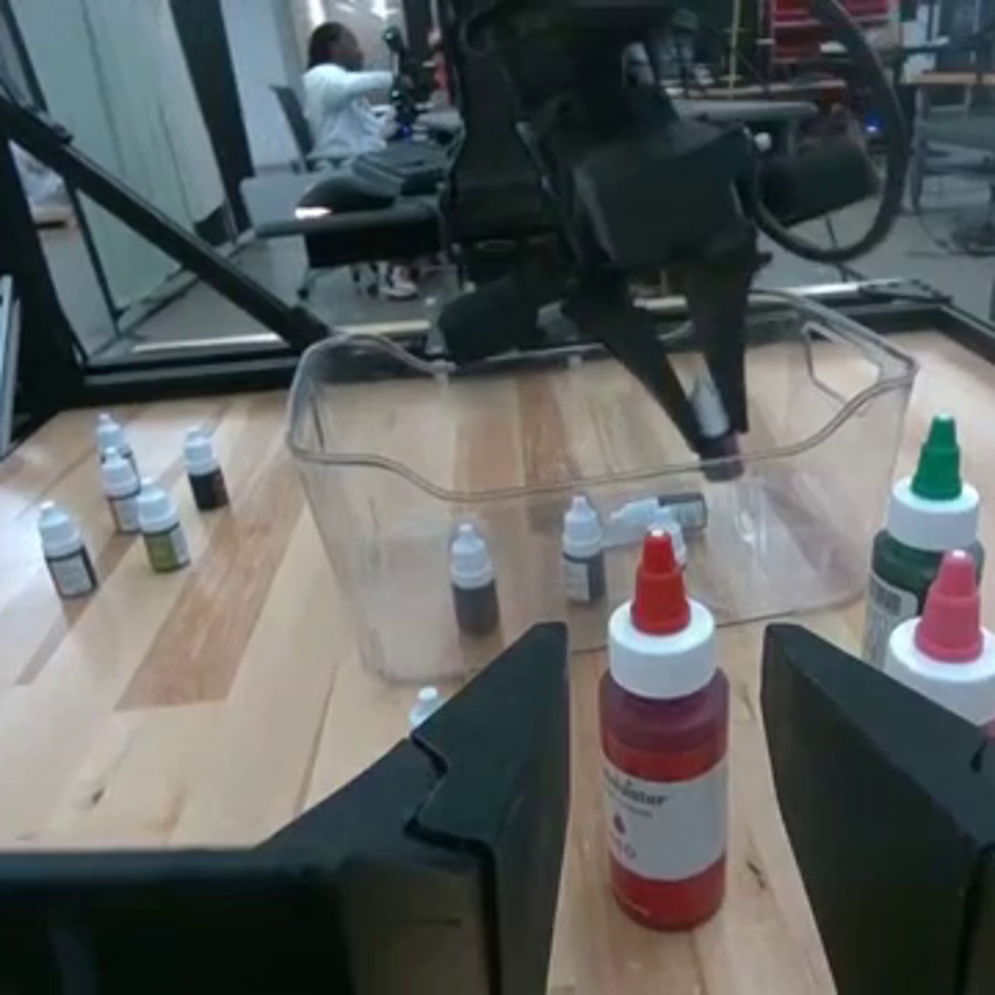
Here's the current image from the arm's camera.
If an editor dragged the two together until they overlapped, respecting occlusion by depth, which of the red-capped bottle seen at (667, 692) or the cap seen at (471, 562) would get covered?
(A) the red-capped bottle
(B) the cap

B

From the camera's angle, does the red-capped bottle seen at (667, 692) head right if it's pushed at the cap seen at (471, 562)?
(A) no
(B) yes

A

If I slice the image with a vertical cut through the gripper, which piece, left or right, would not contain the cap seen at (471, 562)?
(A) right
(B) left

A

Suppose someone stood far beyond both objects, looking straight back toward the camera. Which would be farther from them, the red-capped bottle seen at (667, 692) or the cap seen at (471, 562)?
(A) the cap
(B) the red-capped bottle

B

